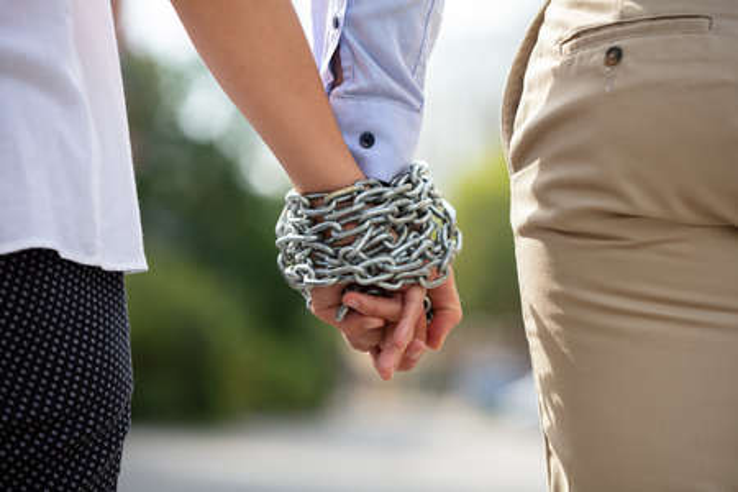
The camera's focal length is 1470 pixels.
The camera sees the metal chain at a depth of 1133 millimeters.
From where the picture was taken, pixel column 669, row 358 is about 1111 millimeters away.
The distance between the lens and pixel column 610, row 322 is 1134 millimeters.
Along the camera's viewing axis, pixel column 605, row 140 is 1125 millimeters out.
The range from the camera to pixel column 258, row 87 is 1090 millimeters.
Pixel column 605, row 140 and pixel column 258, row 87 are 269 millimeters apart.
